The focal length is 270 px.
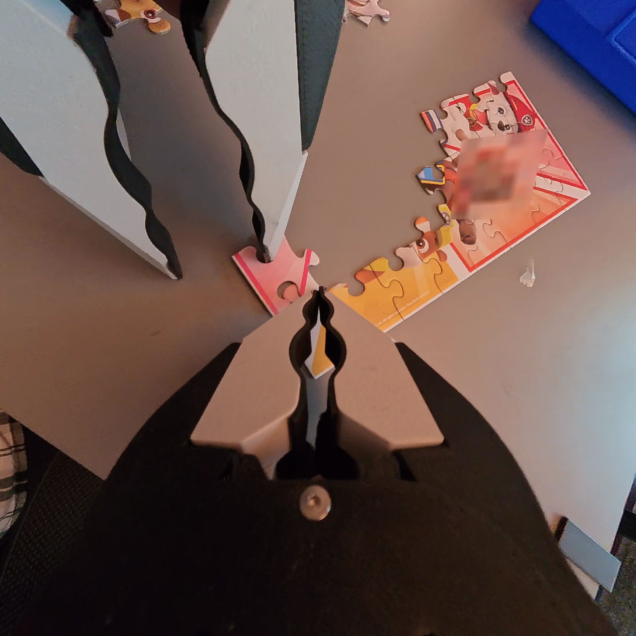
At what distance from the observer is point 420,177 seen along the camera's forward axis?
182 mm

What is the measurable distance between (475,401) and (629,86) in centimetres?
29.7

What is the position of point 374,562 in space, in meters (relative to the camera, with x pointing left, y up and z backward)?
(-0.009, -0.039, -0.042)

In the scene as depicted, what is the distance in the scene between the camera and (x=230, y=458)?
60 mm

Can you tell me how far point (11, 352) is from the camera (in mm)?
122

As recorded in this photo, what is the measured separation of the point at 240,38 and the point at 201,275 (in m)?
0.100

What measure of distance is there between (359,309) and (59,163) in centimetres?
13.5

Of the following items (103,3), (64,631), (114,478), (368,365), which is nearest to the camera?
(64,631)

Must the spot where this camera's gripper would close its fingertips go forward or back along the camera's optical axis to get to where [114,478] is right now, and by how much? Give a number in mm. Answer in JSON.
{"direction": "back", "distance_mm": 96}

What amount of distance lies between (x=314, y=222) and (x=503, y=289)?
0.444 ft

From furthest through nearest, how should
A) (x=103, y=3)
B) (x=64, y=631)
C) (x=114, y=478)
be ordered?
(x=103, y=3)
(x=114, y=478)
(x=64, y=631)

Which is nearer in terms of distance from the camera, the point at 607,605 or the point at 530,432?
the point at 530,432

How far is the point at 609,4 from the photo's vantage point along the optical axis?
0.190m

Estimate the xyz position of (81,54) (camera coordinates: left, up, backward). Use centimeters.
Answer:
(5.4, 6.0, -6.1)

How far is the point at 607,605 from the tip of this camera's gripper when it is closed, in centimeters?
165.2

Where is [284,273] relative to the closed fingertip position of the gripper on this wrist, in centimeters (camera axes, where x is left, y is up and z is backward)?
(2.0, 1.1, 0.0)

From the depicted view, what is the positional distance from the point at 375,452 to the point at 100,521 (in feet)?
0.189

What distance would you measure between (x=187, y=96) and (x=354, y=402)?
19.6cm

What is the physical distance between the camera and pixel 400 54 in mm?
195

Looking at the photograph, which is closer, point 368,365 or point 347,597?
point 347,597

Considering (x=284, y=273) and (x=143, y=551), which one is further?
(x=284, y=273)

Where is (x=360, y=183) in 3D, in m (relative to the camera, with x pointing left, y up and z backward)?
(-0.028, 0.087, -0.173)

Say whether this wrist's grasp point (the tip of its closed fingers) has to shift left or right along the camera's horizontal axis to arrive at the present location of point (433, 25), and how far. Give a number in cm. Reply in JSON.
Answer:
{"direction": "right", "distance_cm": 8.8}

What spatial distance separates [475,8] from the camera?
0.218 metres

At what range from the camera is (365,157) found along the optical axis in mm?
176

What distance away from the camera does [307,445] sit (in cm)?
14.0

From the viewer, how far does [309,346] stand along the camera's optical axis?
0.110 m
